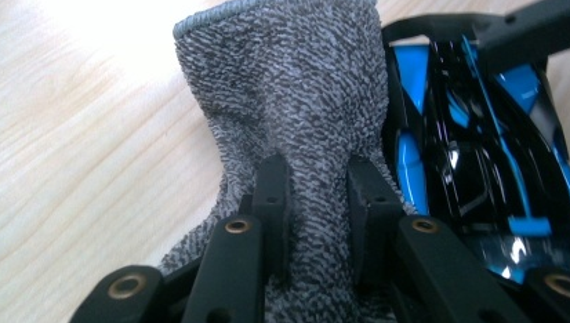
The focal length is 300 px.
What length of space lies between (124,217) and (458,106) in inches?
5.37

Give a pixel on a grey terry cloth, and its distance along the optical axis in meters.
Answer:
[290, 98], 0.083 meters

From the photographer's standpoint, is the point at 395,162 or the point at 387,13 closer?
the point at 395,162

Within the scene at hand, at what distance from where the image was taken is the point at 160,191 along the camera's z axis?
12.6 cm

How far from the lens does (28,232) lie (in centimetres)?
11.9

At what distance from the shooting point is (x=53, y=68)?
0.155m

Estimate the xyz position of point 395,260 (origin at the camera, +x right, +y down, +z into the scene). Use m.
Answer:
(0.025, 0.023, 0.069)

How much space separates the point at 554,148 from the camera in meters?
0.102

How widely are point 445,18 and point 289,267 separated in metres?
0.119

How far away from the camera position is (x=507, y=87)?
112mm

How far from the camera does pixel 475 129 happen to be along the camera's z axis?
104 millimetres

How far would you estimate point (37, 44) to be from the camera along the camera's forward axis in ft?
0.530

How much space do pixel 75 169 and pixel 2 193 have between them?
0.030 meters

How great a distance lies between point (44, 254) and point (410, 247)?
0.133m

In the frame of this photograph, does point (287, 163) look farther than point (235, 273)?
Yes

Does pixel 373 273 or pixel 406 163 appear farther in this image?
pixel 406 163

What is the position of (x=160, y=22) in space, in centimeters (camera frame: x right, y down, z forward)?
(-7.0, -7.8, 16.8)

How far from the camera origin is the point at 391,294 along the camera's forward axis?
7.1cm
